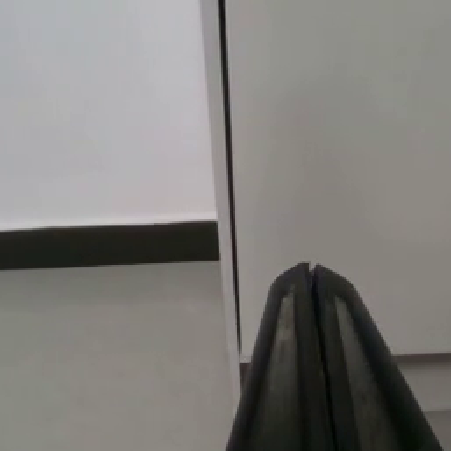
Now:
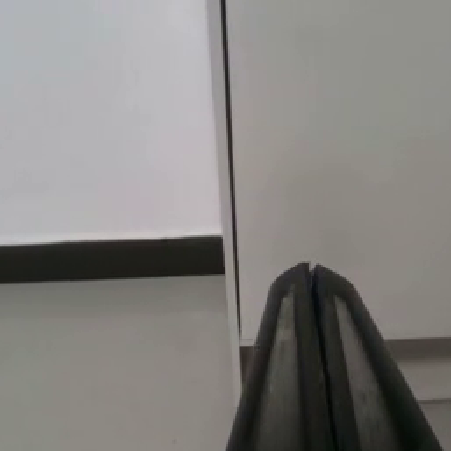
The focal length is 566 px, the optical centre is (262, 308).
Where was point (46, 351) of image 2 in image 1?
[27, 351]
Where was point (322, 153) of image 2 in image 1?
[343, 159]
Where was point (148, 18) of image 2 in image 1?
out of view
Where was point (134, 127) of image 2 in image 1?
[118, 101]
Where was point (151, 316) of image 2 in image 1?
[142, 311]
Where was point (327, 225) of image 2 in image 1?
[345, 238]
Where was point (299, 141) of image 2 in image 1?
[316, 144]
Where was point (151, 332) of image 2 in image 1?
[142, 329]
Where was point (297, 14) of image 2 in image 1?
out of view
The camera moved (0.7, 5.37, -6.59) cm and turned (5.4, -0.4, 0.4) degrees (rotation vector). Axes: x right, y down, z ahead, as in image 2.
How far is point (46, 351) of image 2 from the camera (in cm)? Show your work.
In image 1: (27, 351)
Lens distortion: small
Corrected for the turn = (27, 351) rotated by (-5.4, 0.4, -0.4) degrees = (29, 407)
Shift in y = 407 - 351 = 56 px
Pixels from centre = 407 - 308 = 99 px
Depth = (focal length × move down - pixels from centre × move ahead) / shift = (566 × 5.37 - 99 × (-6.59)) / 56 = (3039.42 - (-652.41)) / 56 = 3691.83 / 56 = 65.9 cm
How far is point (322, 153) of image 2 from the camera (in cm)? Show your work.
In image 1: (343, 159)
Lens distortion: small
Corrected for the turn = (343, 159) rotated by (-5.4, 0.4, -0.4) degrees = (345, 214)
Shift in y = 214 - 153 = 61 px
Pixels from centre = 214 - 308 = -94 px
Depth = (focal length × move down - pixels from centre × move ahead) / shift = (566 × 5.37 - (-94) × (-6.59)) / 61 = (3039.42 - 619.46) / 61 = 2419.96 / 61 = 39.7 cm
